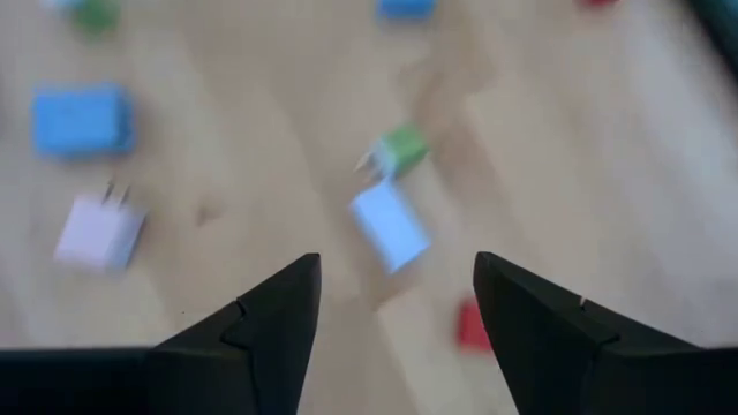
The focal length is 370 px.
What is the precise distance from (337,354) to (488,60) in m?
0.277

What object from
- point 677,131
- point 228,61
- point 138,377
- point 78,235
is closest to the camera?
point 138,377

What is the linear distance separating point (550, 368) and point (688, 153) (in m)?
0.369

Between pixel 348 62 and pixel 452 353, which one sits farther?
pixel 348 62

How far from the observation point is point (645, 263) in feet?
1.019

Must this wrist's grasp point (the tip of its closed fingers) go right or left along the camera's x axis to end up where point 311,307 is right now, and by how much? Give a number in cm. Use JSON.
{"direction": "left", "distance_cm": 2.4}

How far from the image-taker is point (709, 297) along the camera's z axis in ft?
1.017

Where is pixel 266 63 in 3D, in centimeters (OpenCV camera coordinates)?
(-8.4, -11.8, 31.3)

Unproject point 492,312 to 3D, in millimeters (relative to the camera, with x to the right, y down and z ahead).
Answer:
(32, 27, 94)

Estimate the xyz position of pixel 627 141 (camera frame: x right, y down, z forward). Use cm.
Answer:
(23.0, -5.6, 32.7)

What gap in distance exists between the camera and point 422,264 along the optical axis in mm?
297

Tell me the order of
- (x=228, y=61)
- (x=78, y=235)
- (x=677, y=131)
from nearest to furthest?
1. (x=78, y=235)
2. (x=228, y=61)
3. (x=677, y=131)

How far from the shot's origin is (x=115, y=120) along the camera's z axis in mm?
271

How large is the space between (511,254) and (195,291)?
24.9 centimetres

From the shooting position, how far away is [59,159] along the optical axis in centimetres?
28.8

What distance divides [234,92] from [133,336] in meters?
0.202

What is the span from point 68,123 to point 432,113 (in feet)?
0.906

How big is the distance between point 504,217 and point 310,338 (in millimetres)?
251

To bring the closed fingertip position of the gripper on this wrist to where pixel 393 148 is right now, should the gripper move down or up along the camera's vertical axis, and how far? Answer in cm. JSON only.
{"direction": "up", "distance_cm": 6.1}

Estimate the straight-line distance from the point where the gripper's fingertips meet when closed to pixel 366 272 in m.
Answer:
0.187

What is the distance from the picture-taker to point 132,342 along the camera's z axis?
271 mm

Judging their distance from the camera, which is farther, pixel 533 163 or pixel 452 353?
pixel 533 163

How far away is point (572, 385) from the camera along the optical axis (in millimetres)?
64

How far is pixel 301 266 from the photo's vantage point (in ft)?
0.310

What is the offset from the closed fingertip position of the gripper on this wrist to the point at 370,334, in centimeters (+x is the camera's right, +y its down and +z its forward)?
(-0.8, 8.1, 17.6)

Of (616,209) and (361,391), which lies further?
(616,209)

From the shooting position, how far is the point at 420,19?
0.329 metres
